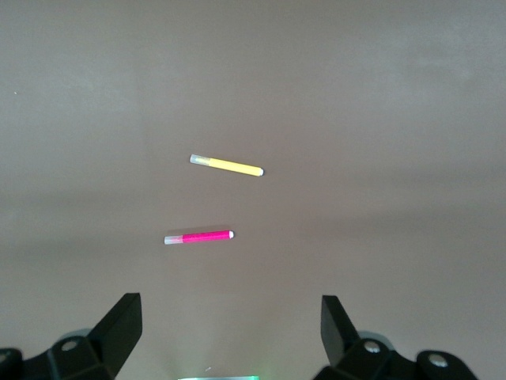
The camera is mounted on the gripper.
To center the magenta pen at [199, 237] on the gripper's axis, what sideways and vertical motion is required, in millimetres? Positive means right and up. (-92, -80)
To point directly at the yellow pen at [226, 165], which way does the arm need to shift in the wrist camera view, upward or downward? up
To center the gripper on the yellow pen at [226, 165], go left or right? left
